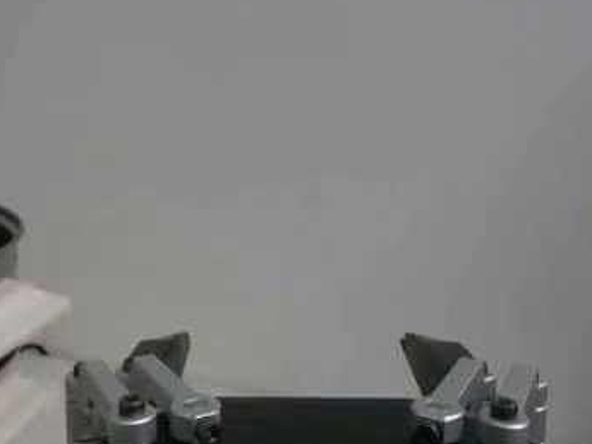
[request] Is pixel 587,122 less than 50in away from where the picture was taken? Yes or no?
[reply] Yes
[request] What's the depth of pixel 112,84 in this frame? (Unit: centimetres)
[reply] 59.0cm
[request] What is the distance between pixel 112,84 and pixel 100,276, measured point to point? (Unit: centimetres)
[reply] 21.5cm
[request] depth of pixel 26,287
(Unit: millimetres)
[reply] 323mm
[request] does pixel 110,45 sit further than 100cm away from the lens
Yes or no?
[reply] No
